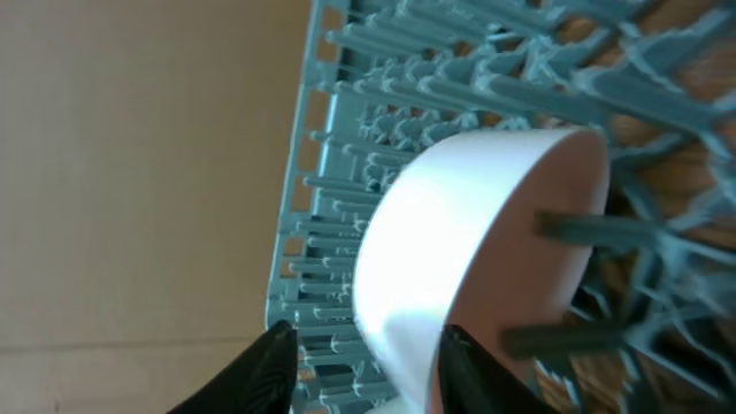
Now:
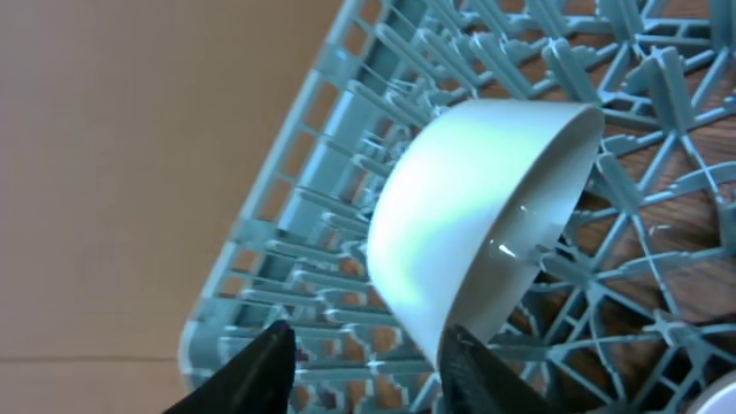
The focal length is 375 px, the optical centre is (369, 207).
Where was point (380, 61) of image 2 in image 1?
[355, 57]
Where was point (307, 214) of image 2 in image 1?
[331, 199]
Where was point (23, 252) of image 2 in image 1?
[155, 267]
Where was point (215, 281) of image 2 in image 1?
[276, 265]
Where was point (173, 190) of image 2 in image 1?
[238, 205]
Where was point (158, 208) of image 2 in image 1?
[231, 221]
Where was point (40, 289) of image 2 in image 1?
[171, 292]
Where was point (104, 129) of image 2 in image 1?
[181, 173]
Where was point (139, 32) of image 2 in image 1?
[185, 99]
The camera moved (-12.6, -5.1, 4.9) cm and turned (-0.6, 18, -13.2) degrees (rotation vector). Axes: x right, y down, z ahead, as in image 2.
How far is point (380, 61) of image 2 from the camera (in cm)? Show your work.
Match in image 1: (355, 57)
Lens distortion: small
Without the rotation = (355, 57) rotated by (0.6, -18, 13.2) degrees = (271, 32)
Disparity in x = 271 − 380 = -109 px
Pixels from centre = 271 − 369 = -98 px
Depth = (focal length × move right − pixels from centre × move ahead) ÷ disparity = (375 × (-12.6) − (-98) × 4.9) ÷ (-109) = (-4725 − (-480.2)) ÷ (-109) = -4244.8 ÷ (-109) = 38.9 cm
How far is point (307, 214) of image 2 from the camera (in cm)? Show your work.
Match in image 1: (331, 199)
Lens distortion: small
Without the rotation = (331, 199) rotated by (0.6, -18, 13.2) degrees = (209, 171)
Disparity in x = 209 − 307 = -98 px
Pixels from centre = 209 − 369 = -160 px
Depth = (focal length × move right − pixels from centre × move ahead) ÷ disparity = (375 × (-12.6) − (-160) × 4.9) ÷ (-98) = (-4725 − (-784)) ÷ (-98) = -3941 ÷ (-98) = 40.2 cm
